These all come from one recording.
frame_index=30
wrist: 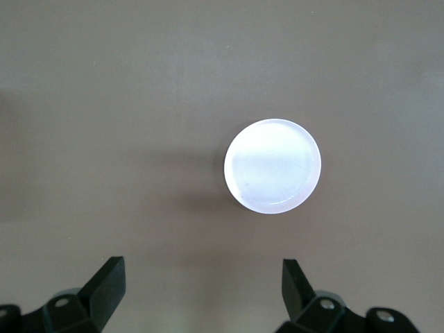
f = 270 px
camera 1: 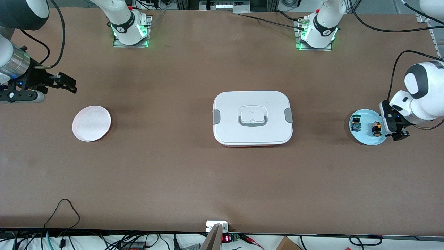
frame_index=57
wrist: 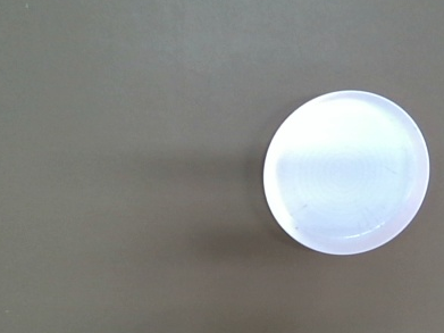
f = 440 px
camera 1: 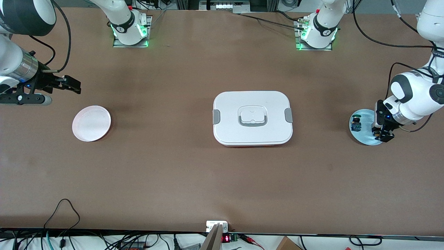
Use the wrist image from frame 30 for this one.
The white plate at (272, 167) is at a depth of 52.1cm.
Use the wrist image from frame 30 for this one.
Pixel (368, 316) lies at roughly 9.7cm from the camera.
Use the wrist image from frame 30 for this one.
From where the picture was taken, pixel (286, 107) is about 50.2cm away.
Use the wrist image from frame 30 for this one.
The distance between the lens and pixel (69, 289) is 56.3cm.
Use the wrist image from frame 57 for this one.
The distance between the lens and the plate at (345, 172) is 48.4cm.
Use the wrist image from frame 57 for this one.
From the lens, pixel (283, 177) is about 48.7cm away.
